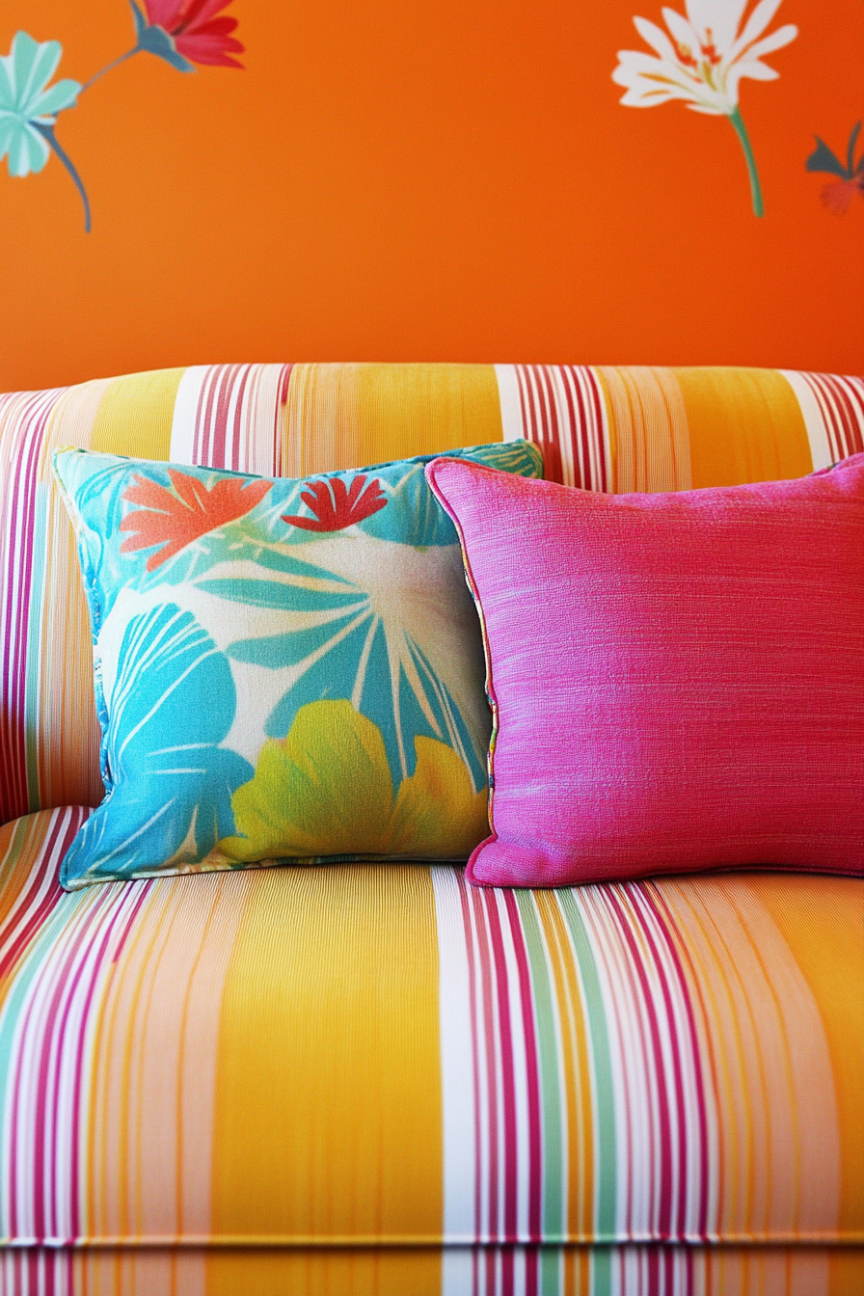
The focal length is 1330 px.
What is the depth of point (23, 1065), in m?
0.898
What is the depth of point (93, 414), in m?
1.396
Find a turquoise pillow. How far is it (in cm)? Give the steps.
Pixel: (276, 666)
Edge pixels: (144, 460), (404, 857)
Span in pixels = sqrt((404 - 144)^2 + (857 - 460)^2) = 475 px
Actual span ≈ 41.0 cm
Distance from the camera = focal length * actual span / span in pixels = 1330 * 41.0 / 475 = 114.8 cm
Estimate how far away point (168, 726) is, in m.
1.122
